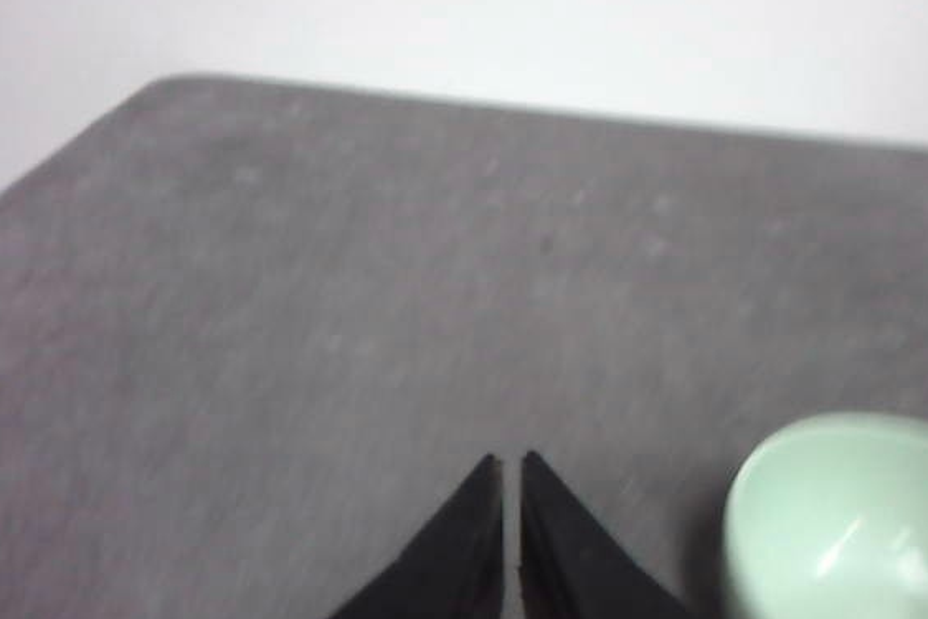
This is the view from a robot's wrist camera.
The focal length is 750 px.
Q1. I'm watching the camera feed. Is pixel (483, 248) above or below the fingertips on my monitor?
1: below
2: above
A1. 2

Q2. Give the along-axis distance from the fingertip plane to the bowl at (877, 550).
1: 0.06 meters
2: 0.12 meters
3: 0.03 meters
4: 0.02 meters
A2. 2

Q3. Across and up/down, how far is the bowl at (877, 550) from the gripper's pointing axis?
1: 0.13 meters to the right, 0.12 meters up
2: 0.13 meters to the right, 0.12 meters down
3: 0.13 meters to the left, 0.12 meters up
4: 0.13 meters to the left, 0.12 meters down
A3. 2

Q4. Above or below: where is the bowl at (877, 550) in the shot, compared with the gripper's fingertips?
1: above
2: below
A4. 2

